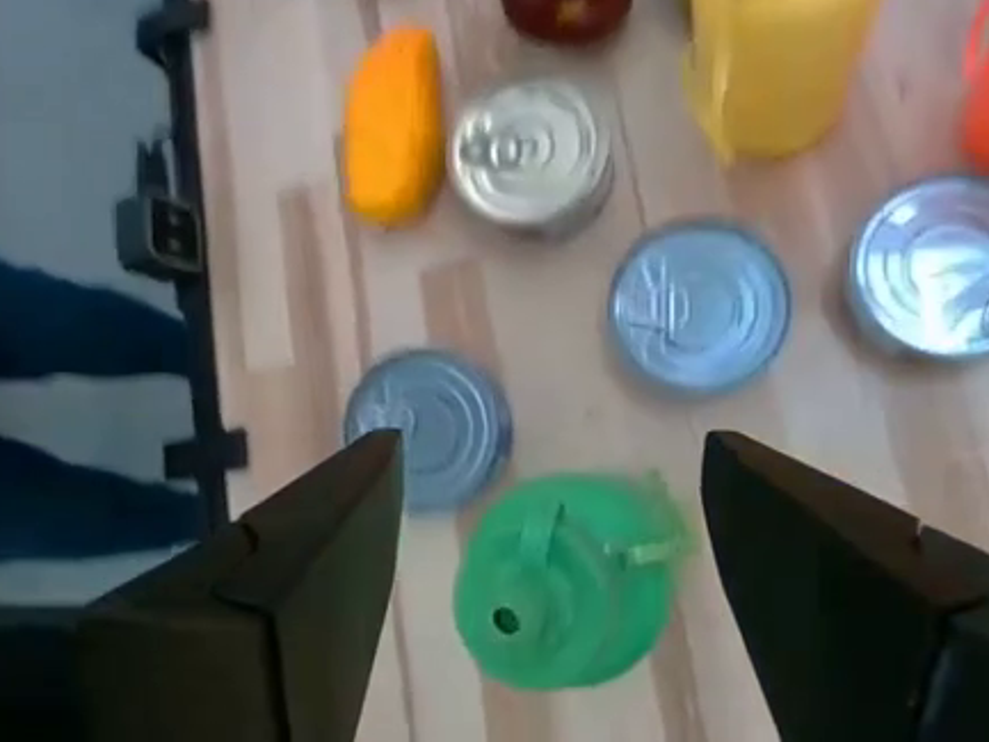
Picture this frame reflected across its vertical center line. On which side of the mango, left or right, does the green bottle at column 556, row 574 land? left
Is the statement 'the mango is to the right of the gripper, as the camera sees it' false or true? false
To make 'the green bottle at column 556, row 574 is ___ the camera than the mango' false, which would you put in the blank, closer to or farther from? farther from
Would the green bottle at column 556, row 574 lead if the mango and the green bottle at column 556, row 574 got reeled in toward the camera together? yes
